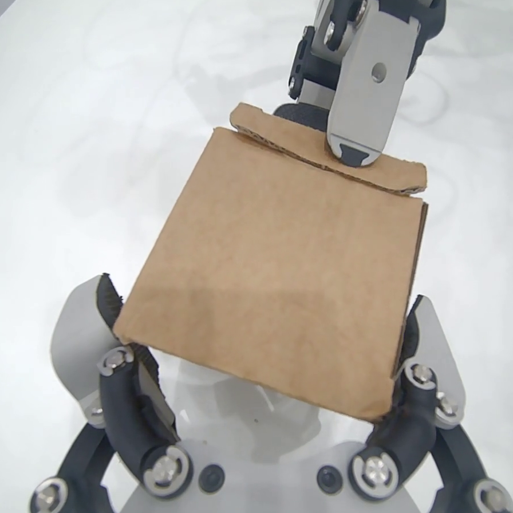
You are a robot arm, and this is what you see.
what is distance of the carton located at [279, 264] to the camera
8.9 cm
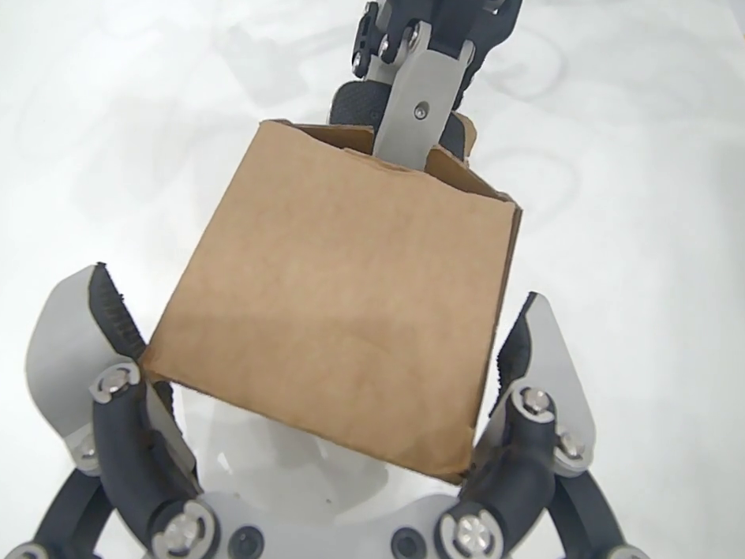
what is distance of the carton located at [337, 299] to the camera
9.2 cm
